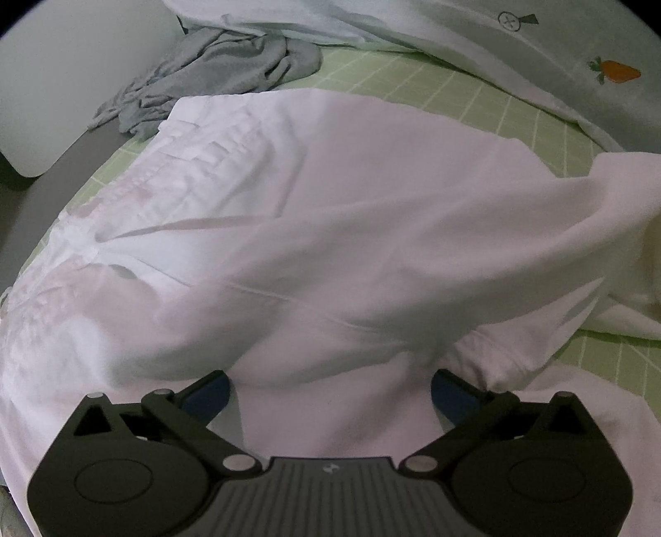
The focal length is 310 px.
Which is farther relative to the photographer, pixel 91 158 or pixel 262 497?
pixel 91 158

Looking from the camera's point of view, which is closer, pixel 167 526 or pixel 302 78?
pixel 167 526

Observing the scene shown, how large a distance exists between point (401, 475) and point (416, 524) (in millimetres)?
14

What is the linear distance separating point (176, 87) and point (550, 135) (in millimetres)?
398

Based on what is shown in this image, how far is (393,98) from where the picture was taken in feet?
0.774

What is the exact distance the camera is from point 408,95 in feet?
0.780

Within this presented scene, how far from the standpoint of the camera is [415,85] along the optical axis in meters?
0.248

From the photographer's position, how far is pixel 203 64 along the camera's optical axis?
0.828 ft

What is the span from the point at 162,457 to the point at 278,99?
0.267 metres

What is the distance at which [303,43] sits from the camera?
295mm

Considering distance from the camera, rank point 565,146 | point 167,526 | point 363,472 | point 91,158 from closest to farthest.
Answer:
point 167,526
point 363,472
point 565,146
point 91,158

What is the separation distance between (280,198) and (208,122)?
0.124 metres

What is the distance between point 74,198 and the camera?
0.231 m

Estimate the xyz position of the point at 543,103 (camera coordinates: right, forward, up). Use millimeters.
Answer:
(241, 235, 219)

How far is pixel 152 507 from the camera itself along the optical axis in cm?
3.9

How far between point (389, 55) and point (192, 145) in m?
0.265

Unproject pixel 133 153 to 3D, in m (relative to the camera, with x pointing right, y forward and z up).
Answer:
(-0.206, 0.246, 0.148)

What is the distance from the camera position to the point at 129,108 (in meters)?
0.260

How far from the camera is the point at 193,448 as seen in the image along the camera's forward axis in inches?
2.48

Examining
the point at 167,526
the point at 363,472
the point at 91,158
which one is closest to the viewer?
the point at 167,526

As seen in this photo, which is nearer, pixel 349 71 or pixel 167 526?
pixel 167 526

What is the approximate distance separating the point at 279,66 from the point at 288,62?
0.013m

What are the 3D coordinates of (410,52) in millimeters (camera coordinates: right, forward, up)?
(100, 288, 307)
